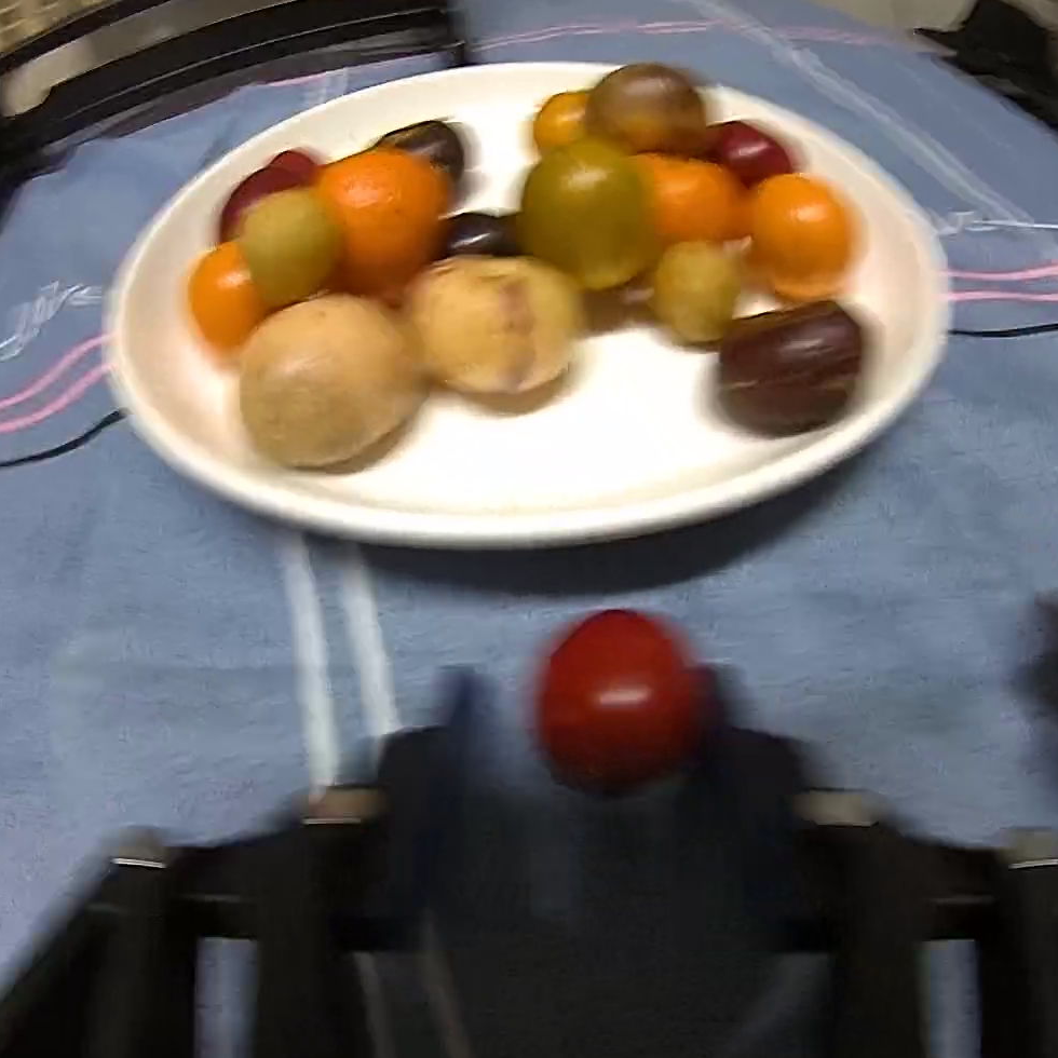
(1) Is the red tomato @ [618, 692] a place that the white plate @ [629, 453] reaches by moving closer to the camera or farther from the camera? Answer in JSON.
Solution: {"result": "closer"}
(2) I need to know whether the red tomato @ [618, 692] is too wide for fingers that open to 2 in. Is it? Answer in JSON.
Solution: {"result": false}
